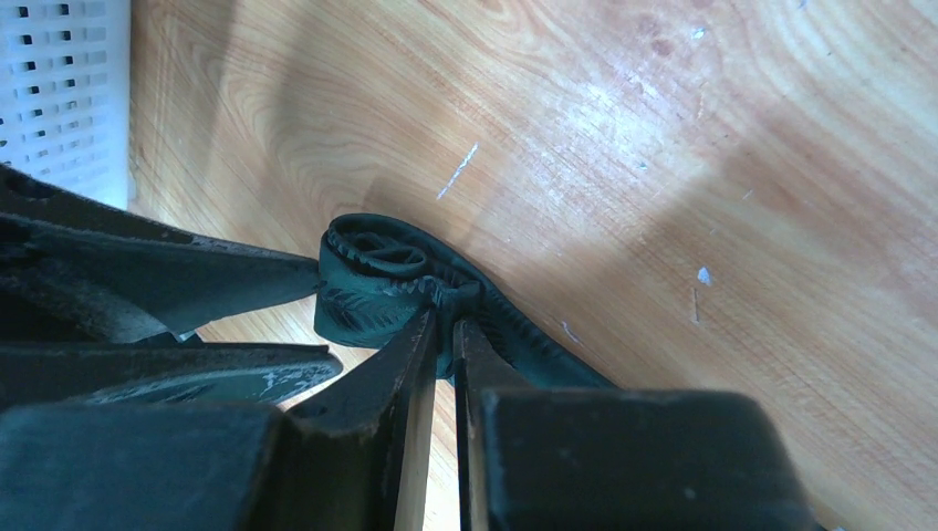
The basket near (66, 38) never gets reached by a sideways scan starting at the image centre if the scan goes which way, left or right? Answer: right
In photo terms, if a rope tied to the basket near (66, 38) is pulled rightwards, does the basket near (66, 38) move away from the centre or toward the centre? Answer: toward the centre
